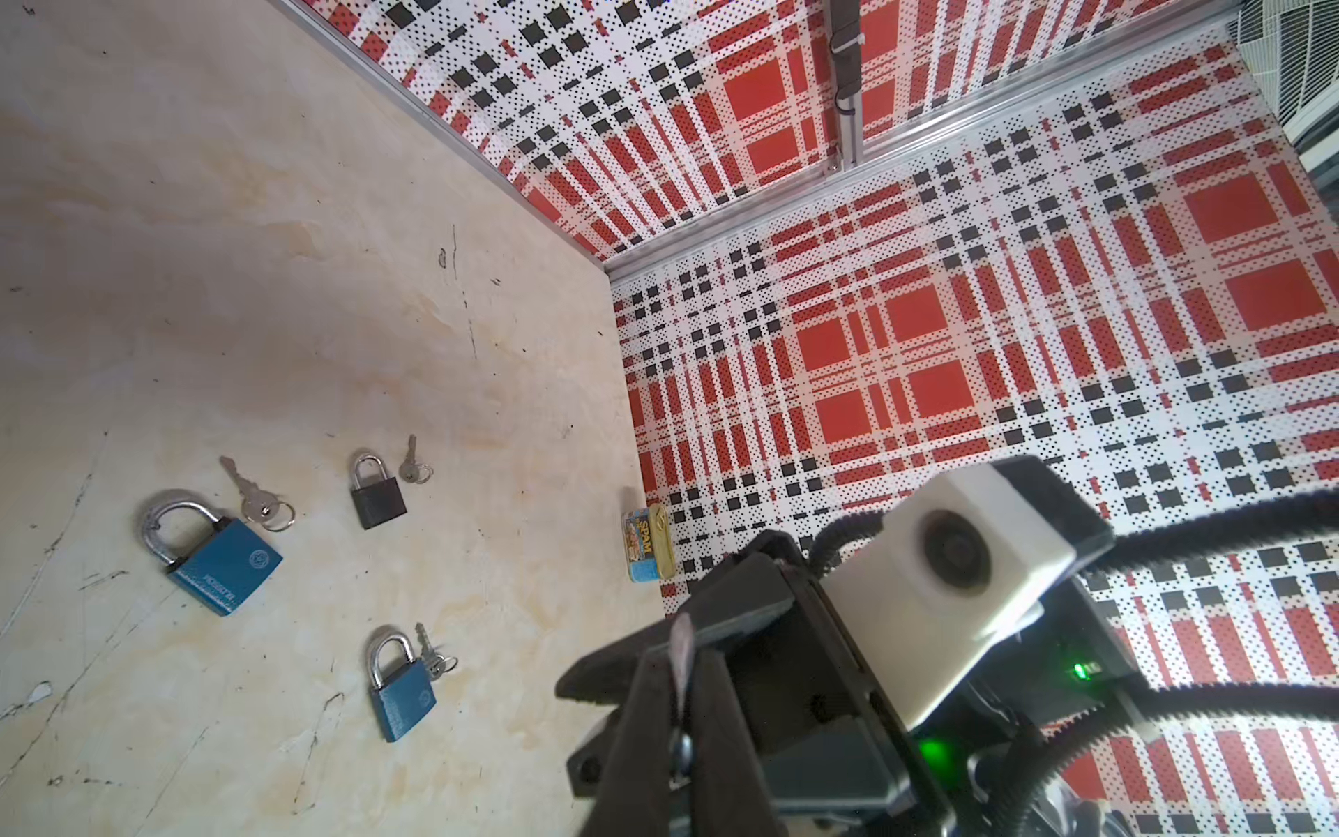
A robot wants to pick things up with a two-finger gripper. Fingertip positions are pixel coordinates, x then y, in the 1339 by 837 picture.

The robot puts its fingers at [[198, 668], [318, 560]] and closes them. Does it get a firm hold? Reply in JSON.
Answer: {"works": false, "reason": "misses"}

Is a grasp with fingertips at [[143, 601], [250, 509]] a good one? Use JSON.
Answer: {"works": true}

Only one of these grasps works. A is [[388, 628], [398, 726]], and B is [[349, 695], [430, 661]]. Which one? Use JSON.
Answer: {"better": "B", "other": "finger_hits_object"}

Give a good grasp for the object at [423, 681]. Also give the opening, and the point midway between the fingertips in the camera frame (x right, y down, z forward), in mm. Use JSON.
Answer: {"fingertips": [[337, 707], [443, 671]], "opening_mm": 80, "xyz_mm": [-201, 181, 334]}

